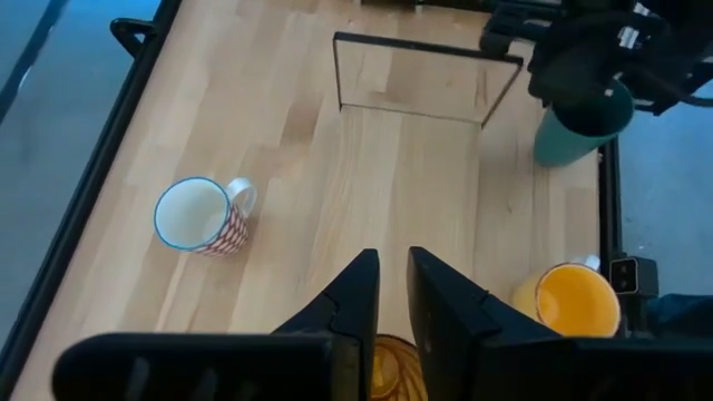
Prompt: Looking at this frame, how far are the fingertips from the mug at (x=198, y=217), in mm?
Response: 382 millimetres.

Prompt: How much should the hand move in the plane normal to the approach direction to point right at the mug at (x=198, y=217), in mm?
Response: Left by 205 millimetres, down by 108 millimetres.

